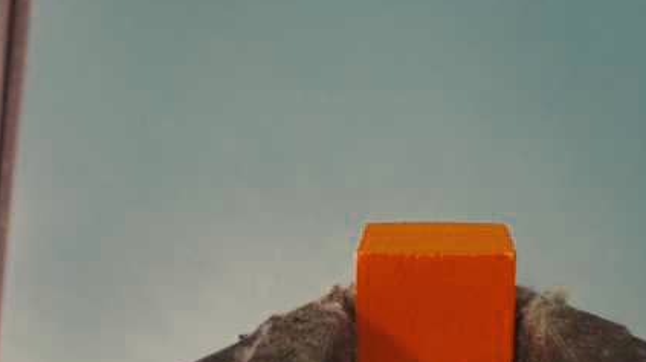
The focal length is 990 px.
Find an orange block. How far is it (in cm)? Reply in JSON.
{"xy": [436, 283], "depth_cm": 13.3}
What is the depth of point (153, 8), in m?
0.345
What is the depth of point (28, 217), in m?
0.372
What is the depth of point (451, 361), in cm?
13.6
